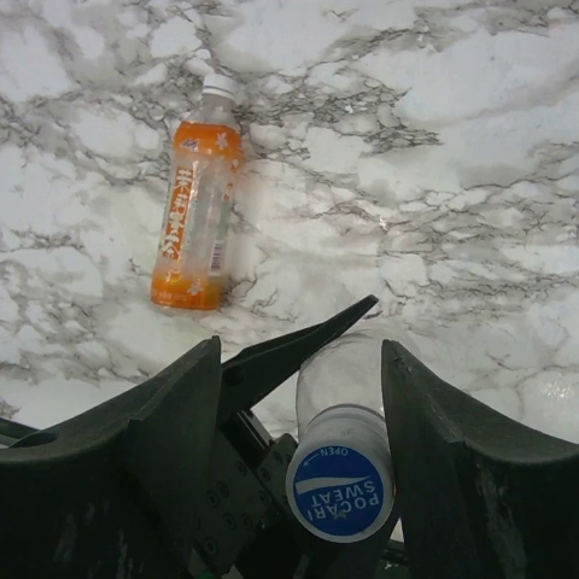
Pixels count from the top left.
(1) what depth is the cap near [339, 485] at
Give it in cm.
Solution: The z-distance from the camera to the cap near [339, 485] is 12.4 cm.
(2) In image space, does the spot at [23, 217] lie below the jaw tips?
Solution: No.
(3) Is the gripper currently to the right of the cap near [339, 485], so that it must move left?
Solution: no
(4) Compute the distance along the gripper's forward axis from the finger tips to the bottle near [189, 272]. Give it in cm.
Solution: The axial distance from the jaws to the bottle near [189, 272] is 21.2 cm.
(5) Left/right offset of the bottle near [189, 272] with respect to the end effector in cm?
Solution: The horizontal offset in the image from the tool tip to the bottle near [189, 272] is 11.3 cm left.
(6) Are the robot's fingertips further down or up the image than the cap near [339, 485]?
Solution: In the image, the robot's fingertips appear further up.
